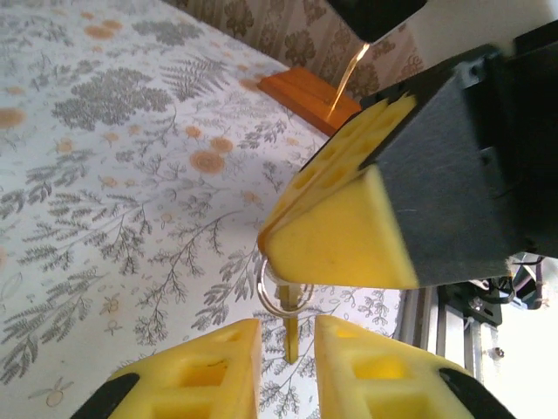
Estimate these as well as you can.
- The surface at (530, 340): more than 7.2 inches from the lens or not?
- Yes.
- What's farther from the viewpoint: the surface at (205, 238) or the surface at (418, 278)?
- The surface at (205, 238).
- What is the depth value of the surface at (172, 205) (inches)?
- 13.1 inches.
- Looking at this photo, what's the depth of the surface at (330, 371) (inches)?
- 2.6 inches.
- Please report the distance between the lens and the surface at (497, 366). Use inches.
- 12.9 inches.
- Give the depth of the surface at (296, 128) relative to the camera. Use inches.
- 19.8 inches.
